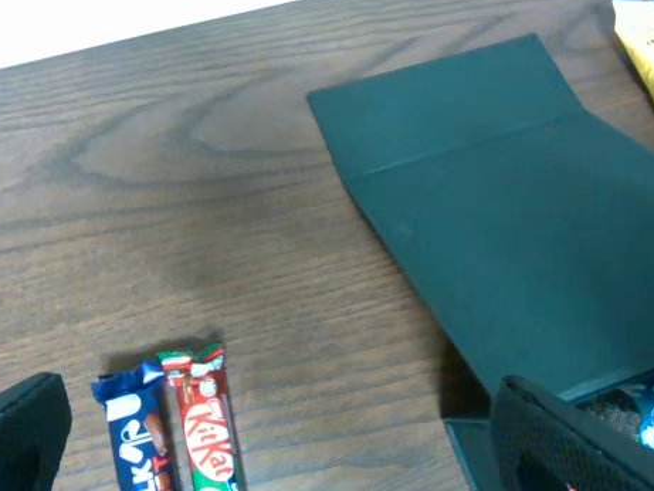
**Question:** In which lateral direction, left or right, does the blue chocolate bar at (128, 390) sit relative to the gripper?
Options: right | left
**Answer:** left

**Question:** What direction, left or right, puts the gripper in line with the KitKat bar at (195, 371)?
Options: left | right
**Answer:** left

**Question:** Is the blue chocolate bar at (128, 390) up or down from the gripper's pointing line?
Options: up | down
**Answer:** down

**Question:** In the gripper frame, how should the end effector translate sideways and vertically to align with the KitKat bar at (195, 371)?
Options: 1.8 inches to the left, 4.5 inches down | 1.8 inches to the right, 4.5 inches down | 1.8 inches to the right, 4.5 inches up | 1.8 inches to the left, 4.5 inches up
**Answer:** 1.8 inches to the left, 4.5 inches down

